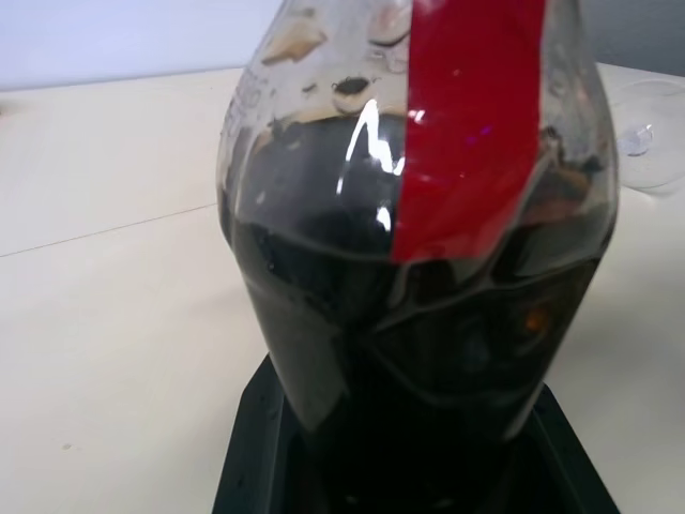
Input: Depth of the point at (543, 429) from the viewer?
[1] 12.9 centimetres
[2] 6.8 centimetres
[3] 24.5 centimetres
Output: [2] 6.8 centimetres
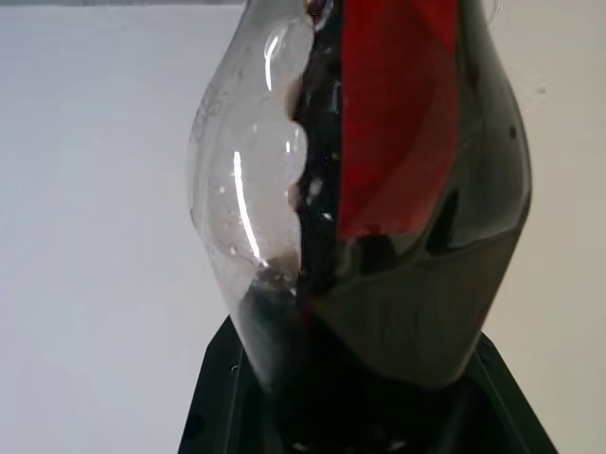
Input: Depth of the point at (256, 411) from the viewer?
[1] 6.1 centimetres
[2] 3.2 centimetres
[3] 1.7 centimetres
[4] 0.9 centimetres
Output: [1] 6.1 centimetres
